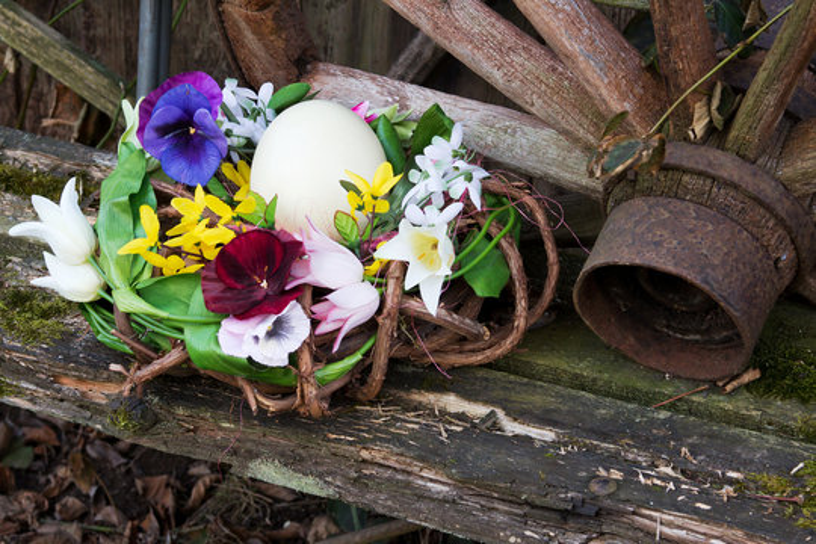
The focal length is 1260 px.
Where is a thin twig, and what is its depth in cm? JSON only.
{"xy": [715, 70], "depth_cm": 111.2}
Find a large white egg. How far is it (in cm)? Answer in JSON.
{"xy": [313, 162], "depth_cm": 114.6}
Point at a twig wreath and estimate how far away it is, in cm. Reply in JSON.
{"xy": [292, 245], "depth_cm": 107.1}
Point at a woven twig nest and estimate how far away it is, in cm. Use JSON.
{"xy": [393, 328], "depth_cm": 109.3}
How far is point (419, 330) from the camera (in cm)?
115.7
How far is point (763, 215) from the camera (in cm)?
111.5
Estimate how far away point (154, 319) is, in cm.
110.3
